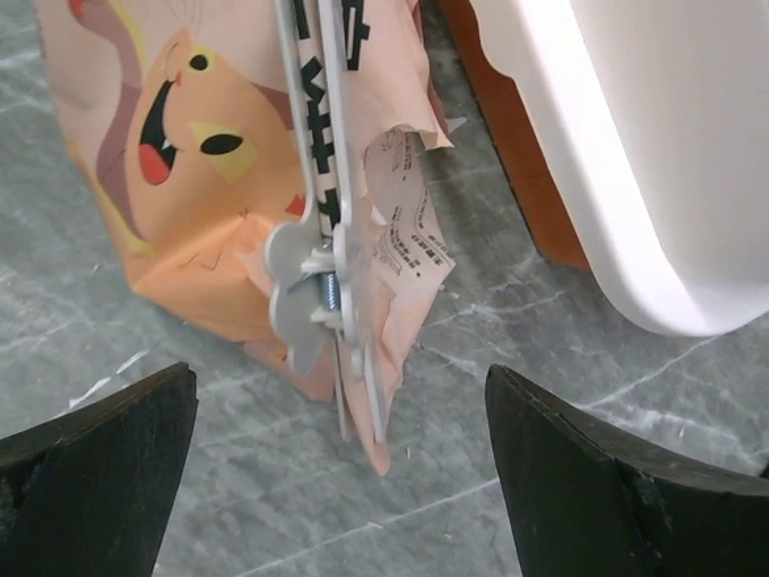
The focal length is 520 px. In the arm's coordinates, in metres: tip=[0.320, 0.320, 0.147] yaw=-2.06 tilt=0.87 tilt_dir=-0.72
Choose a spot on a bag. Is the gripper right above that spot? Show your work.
Bag: at (167, 88)
Spot straight below the gripper: (323, 366)
Offset right in the picture ≈ -0.048 m
Offset up in the picture ≈ 0.089 m
Picture right, in the arm's axes = (cos(yaw), sin(yaw)) = (cos(-2.06), sin(-2.06)) = (-0.470, -0.883)
Picture up, in the arm's axes = (-sin(yaw), cos(yaw)) = (0.883, -0.470)
Move = offset right × picture right + offset up × picture up = -0.048 × (-0.470, -0.883) + 0.089 × (0.883, -0.470) = (0.101, 0.001) m
New position = tip + move = (0.320, 0.320) + (0.101, 0.001) = (0.421, 0.321) m
Length of the move = √(0.101² + 0.001²) = 0.101 m
Lined up (within 0.02 m)? 0.101 ≥ 0.02, so no
